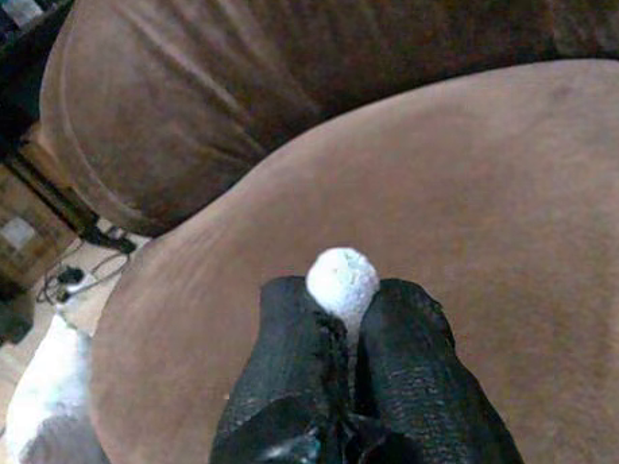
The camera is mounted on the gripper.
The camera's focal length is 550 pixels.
### distance camera pixel (x=254, y=143)
Depth: 73.4 centimetres.

### How much distance lies between pixel (x=166, y=39) and pixel (x=138, y=159), point to point?
Best guess: 15.4 centimetres.

### What's the camera's distance to pixel (x=166, y=39)?
Pixel (x=166, y=39) sits about 67.7 centimetres away.

### What's the camera depth reading for pixel (x=540, y=174)?
The depth is 39.6 centimetres.

### What distance separates pixel (x=598, y=283) from the camera?
Maybe 30.9 centimetres.

### depth from camera for pixel (x=563, y=324)
It's 30.0 centimetres away.

### what is distance of pixel (x=138, y=159) to the camera
Looks like 68.6 centimetres.

### Along the viewing direction, how far away is pixel (x=50, y=457)?
54.7 centimetres or so.

